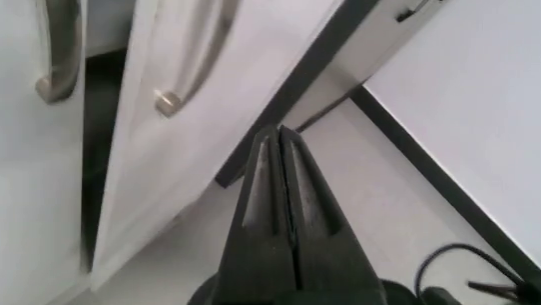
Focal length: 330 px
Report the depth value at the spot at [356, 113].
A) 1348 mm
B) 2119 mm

A

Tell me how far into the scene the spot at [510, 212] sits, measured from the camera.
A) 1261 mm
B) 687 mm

A

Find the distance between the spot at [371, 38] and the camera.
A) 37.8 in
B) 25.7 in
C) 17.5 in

B

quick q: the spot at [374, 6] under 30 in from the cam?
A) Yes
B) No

A

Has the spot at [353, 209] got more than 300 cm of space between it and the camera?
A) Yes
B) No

B

